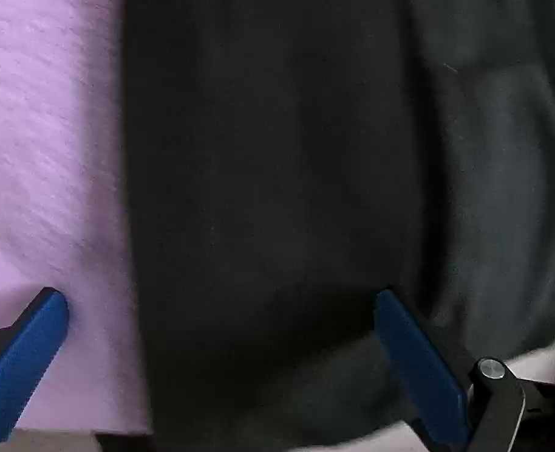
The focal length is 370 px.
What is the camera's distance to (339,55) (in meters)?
0.108

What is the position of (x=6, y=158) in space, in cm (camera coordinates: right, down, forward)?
(-7.7, -1.8, 8.6)

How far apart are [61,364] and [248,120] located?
0.327ft

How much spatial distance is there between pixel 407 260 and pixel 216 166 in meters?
0.077

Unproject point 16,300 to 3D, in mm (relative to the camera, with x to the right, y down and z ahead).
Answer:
(-78, 25, 93)

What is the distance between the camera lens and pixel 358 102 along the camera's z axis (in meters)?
0.113

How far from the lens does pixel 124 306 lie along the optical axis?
0.107 metres

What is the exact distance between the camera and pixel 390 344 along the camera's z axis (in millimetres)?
113

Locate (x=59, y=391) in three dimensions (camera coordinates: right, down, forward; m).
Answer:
(-0.073, 0.061, 0.107)

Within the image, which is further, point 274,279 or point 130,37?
point 274,279

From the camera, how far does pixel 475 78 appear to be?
0.128 metres

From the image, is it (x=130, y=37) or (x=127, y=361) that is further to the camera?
(x=127, y=361)

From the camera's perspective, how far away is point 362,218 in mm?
121

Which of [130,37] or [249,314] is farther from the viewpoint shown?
[249,314]

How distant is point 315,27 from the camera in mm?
103

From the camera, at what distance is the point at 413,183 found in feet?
0.416

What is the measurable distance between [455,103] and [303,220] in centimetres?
7.4

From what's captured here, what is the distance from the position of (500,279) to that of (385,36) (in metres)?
0.122

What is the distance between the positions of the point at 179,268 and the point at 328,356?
0.063m

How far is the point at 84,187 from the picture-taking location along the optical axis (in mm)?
94

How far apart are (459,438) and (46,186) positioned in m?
0.120
